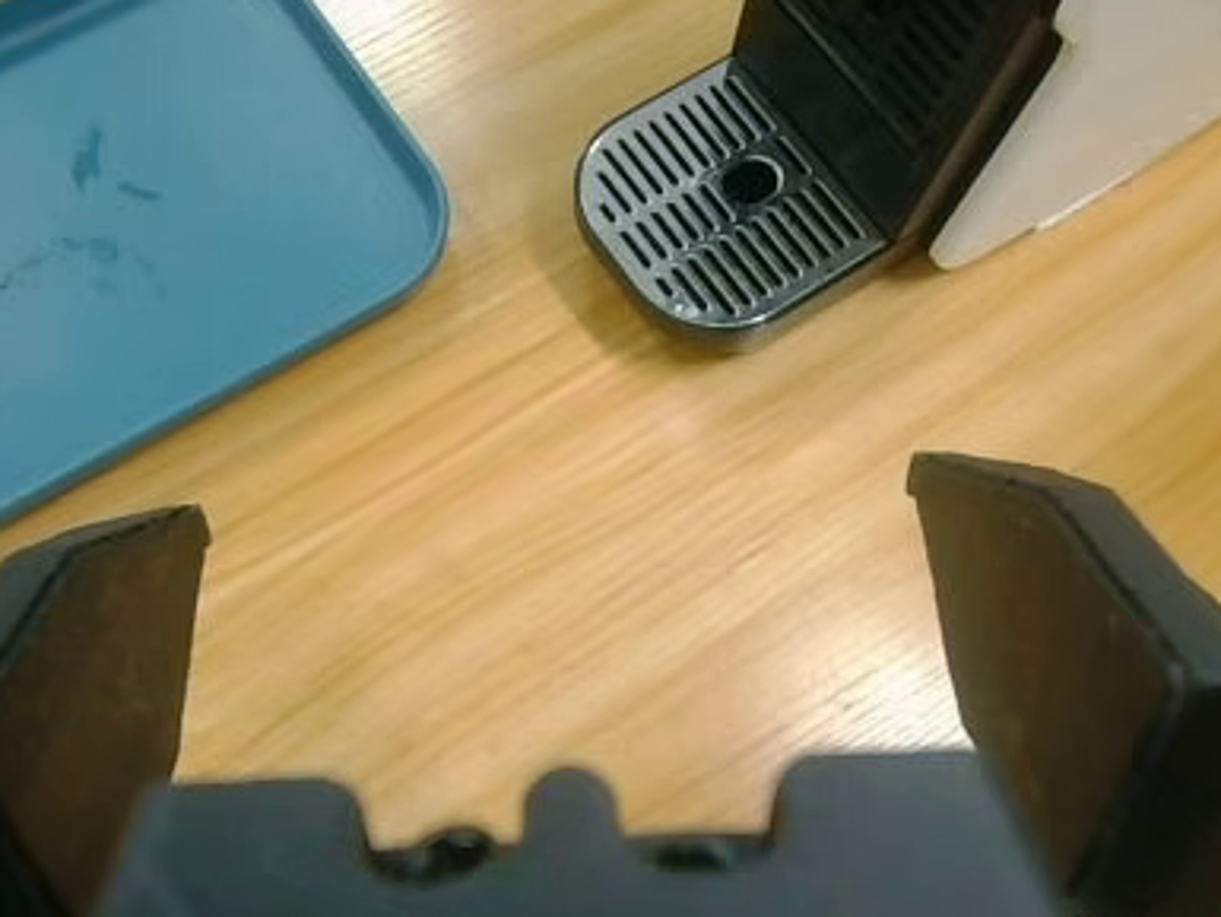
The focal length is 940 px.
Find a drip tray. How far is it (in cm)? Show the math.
Pixel: (708, 207)
Endpoints: (629, 114), (799, 312)
Apparent span = √((799 - 629)² + (312 - 114)²) = 261 px
Physical span ≈ 8.4 cm
Distance = focal length × physical span / apparent span = 940 × 8.4 / 261 = 30.3 cm
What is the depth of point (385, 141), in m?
0.32
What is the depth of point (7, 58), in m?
0.32
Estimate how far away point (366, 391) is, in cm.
29.6
